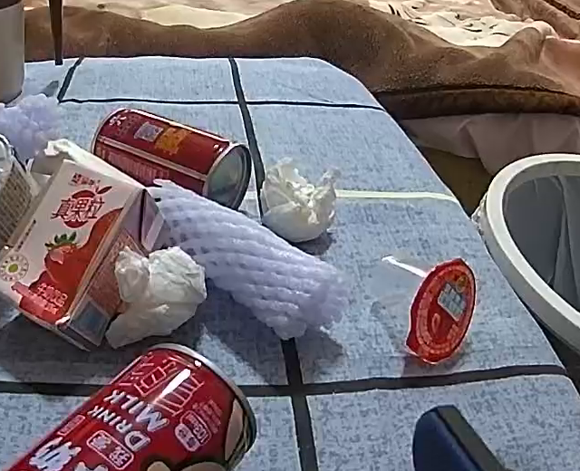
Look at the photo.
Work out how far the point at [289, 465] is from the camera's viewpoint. Roughly 19.7 cm from the viewpoint.
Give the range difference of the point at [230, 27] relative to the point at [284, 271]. Around 49.7 cm, I think.
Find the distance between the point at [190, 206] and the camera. Around 26.5 cm.
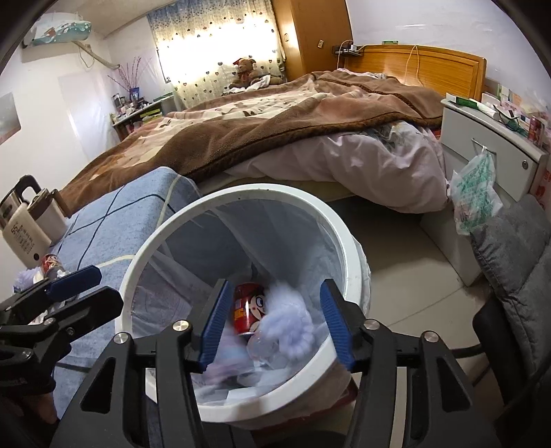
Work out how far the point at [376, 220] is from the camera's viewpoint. Roughly 87.8 cm from the viewpoint.
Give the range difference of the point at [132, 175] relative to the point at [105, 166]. Around -21.3 cm, I think.
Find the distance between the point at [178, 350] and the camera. Around 6.1 cm.
